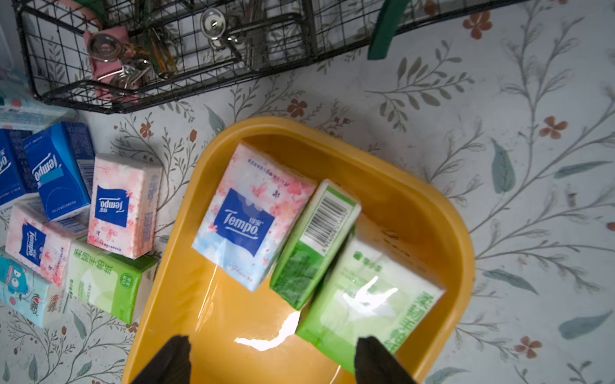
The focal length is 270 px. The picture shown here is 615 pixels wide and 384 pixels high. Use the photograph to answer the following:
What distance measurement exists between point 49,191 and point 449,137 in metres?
0.339

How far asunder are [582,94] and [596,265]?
106mm

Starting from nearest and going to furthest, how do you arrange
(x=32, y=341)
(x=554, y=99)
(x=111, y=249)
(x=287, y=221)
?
(x=287, y=221)
(x=554, y=99)
(x=111, y=249)
(x=32, y=341)

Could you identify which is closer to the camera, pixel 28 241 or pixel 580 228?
pixel 580 228

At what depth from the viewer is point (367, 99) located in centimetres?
21.6

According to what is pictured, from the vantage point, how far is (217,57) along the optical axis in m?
0.225

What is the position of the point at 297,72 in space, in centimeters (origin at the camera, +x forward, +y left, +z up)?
(22.0, 0.9, 8.9)

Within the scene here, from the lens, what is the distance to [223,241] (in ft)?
0.561

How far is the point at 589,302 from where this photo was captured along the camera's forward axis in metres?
0.210

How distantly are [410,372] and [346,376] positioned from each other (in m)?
0.080

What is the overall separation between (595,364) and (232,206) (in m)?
0.269

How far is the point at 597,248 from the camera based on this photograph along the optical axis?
8.15 inches

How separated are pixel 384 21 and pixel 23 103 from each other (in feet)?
0.913

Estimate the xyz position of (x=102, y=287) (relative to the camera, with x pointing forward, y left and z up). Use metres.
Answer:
(0.226, 0.186, -0.081)

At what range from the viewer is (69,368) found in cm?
28.0

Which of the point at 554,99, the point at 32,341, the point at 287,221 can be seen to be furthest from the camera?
the point at 32,341

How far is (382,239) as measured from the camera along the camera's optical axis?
0.558ft

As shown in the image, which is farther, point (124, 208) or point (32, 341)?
point (32, 341)

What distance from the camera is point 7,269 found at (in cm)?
24.2

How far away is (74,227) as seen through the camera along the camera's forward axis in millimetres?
241

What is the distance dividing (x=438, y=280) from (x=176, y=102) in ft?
0.777

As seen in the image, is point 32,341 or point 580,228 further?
point 32,341

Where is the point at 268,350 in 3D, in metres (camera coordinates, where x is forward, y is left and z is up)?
(0.238, 0.035, -0.130)
